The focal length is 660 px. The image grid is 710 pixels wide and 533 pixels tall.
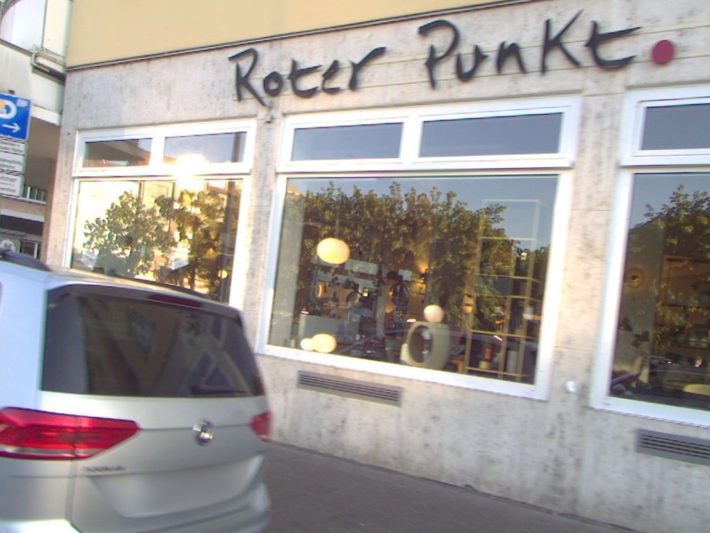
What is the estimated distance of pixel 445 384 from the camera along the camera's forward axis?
6.18 metres

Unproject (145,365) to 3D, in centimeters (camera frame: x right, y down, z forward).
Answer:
(-90, 41, 278)

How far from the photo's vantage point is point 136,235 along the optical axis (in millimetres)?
10363

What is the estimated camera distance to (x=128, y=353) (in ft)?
8.95

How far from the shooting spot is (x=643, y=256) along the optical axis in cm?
1049

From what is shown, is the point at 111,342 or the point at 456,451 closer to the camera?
the point at 111,342

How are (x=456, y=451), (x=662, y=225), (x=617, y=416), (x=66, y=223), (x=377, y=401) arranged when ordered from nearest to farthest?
1. (x=617, y=416)
2. (x=456, y=451)
3. (x=377, y=401)
4. (x=66, y=223)
5. (x=662, y=225)

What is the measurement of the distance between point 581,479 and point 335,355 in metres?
2.89

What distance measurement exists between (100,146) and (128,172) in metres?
1.36

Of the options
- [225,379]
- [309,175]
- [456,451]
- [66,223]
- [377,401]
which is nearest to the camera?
[225,379]

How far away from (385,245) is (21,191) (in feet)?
48.9

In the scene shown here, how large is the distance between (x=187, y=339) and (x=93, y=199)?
726cm

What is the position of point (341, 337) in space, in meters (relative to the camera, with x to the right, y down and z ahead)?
(-0.18, 0.92, 8.75)

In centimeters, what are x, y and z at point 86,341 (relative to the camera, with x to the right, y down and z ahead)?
(-106, 29, 257)

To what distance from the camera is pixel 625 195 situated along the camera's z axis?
18.4ft

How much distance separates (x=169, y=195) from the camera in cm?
1089

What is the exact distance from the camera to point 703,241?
45.1 feet

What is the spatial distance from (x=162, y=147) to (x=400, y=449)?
485 centimetres

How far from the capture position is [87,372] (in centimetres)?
252

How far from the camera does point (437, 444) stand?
607 centimetres

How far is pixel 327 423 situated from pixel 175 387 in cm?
396

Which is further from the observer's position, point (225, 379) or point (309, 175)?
point (309, 175)

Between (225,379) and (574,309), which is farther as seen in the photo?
(574,309)
